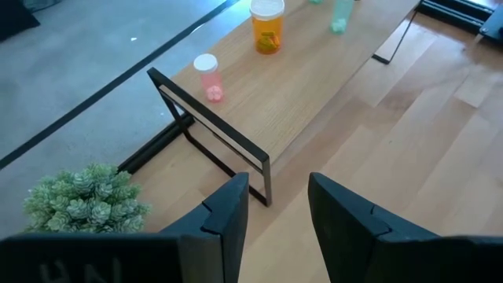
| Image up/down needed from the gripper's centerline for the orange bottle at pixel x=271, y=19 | up |
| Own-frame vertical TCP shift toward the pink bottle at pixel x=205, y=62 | up |
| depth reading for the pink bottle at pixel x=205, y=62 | 28.7 cm |
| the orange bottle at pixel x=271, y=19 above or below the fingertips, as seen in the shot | above |
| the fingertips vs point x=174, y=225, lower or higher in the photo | higher |
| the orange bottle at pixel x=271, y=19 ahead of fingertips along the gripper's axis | 25.4 cm |
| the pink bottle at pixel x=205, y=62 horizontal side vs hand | left |
